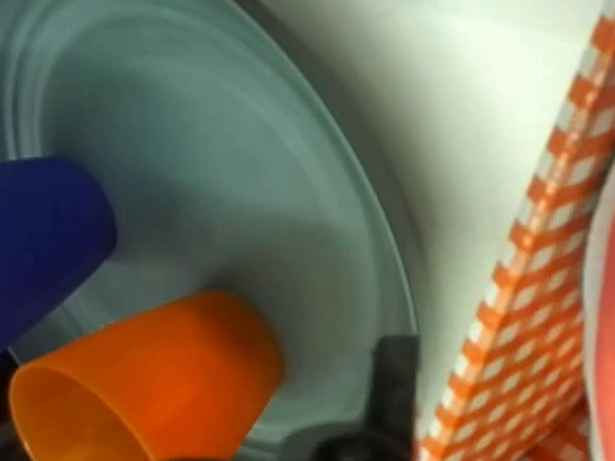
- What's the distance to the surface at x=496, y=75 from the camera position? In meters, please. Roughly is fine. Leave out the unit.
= 0.28
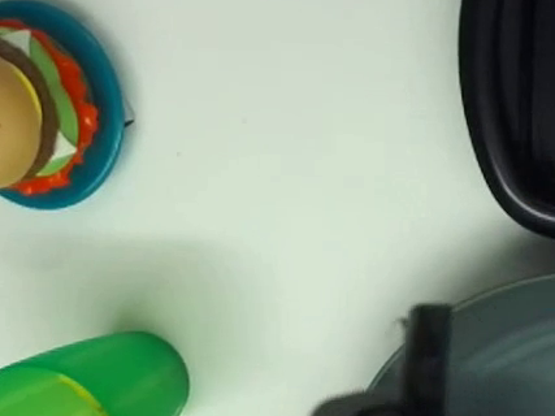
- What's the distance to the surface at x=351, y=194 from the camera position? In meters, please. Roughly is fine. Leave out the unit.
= 0.44
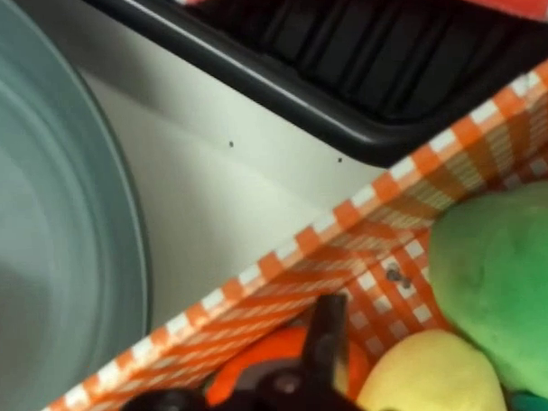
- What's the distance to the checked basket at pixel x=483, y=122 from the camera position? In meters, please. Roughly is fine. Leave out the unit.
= 0.14
